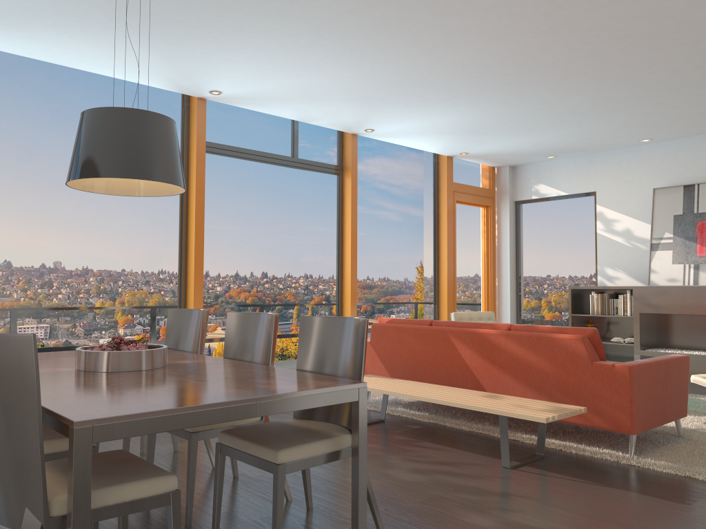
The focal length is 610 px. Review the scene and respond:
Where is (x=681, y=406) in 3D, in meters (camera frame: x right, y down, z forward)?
(2.36, 1.06, 4.39)

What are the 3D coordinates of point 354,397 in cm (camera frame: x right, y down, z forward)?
(0, 57, 250)

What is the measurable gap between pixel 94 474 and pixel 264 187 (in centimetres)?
550

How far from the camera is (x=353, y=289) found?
7.93 metres

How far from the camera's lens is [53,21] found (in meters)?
4.69

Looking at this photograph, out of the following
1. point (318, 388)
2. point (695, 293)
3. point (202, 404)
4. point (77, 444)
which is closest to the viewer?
point (77, 444)

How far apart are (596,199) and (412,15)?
560 cm

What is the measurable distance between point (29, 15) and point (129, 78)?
1.38 m

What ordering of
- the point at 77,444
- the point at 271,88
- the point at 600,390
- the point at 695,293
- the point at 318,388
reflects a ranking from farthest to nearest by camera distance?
the point at 695,293, the point at 271,88, the point at 600,390, the point at 318,388, the point at 77,444

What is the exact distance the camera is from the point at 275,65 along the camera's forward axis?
558cm

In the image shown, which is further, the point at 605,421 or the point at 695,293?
the point at 695,293

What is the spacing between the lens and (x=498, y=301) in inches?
397

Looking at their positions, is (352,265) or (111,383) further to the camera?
(352,265)

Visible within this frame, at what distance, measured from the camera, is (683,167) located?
8149 mm

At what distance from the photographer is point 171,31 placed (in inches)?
191

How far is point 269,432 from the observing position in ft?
8.69

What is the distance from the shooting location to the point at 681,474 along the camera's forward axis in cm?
365

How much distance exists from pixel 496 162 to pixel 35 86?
6638 mm

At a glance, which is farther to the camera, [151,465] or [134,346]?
[134,346]

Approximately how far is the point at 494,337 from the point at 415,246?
4.59m

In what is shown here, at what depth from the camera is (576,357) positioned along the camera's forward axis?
13.3 feet

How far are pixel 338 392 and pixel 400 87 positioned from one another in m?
4.40

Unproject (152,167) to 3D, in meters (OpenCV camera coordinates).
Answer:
(-0.94, -0.43, 2.87)
